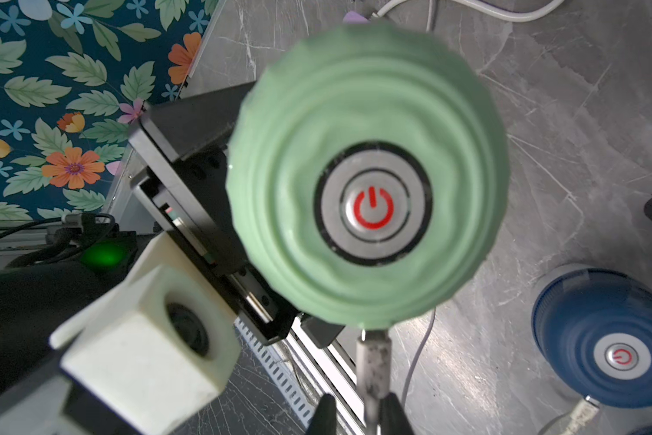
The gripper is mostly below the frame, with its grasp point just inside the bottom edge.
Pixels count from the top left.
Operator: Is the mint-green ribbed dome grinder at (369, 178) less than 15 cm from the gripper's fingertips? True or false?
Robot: True.
